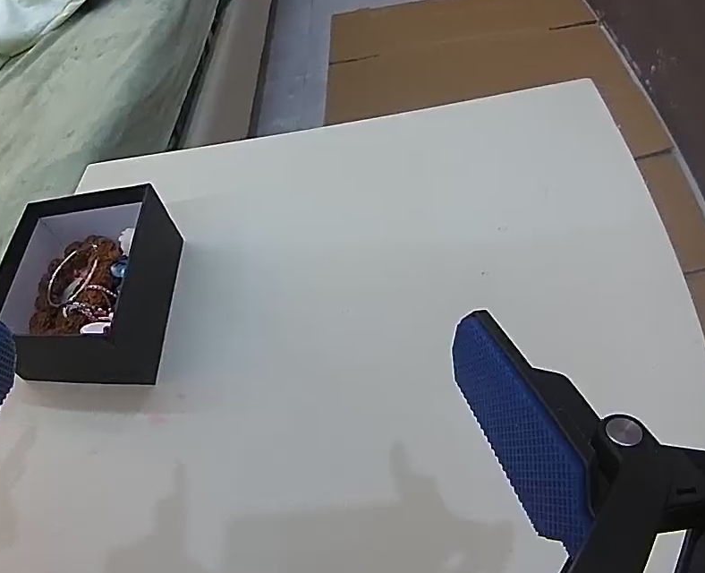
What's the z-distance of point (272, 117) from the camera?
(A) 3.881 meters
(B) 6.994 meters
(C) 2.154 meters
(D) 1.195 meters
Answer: D
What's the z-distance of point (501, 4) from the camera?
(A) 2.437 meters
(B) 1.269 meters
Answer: B
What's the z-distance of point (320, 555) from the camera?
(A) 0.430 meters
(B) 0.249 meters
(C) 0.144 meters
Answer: B
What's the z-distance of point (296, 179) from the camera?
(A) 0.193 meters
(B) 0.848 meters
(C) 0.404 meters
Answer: C
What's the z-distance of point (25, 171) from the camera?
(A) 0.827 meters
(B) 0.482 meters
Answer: B
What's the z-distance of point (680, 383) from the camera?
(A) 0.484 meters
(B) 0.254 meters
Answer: B
